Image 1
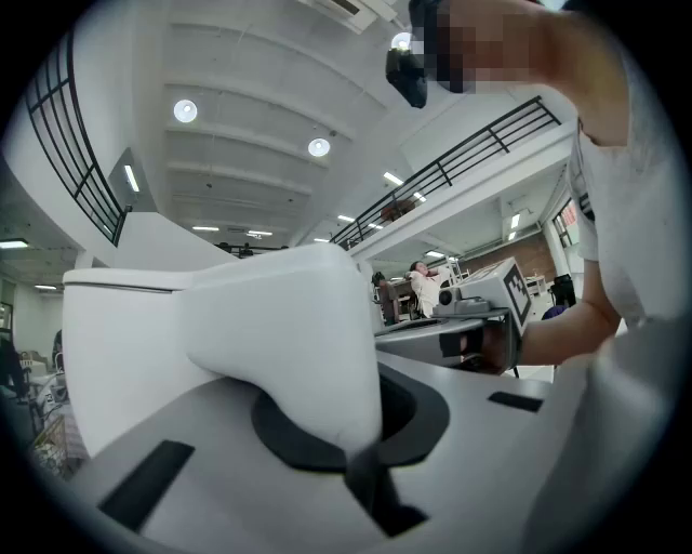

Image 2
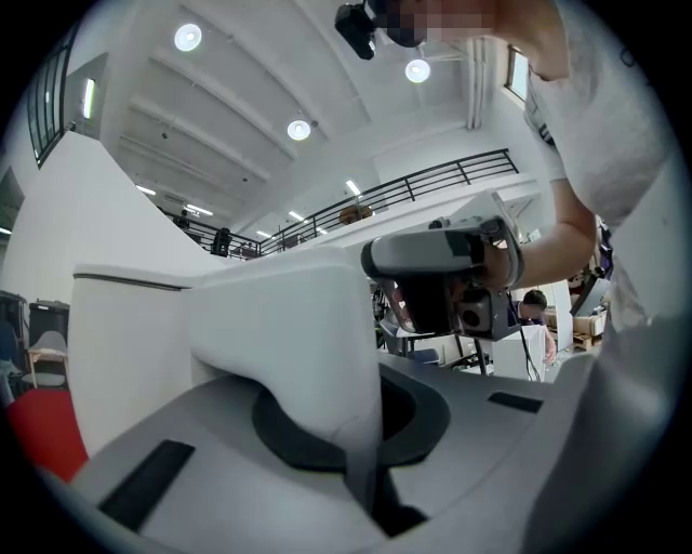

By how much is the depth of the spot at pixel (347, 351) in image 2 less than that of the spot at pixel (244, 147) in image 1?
3.17m.

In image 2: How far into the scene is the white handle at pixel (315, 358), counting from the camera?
Approximately 0.06m.

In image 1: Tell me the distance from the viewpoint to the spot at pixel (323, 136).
Approximately 3.51m.

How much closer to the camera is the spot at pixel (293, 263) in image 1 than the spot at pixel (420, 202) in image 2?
2.91m.

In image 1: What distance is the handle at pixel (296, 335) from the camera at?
Approximately 0.06m.

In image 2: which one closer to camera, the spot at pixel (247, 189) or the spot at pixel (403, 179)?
The spot at pixel (403, 179).

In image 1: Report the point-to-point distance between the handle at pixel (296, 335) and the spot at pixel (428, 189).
Approximately 4.00m.

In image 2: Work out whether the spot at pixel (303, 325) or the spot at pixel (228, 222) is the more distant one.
The spot at pixel (228, 222).

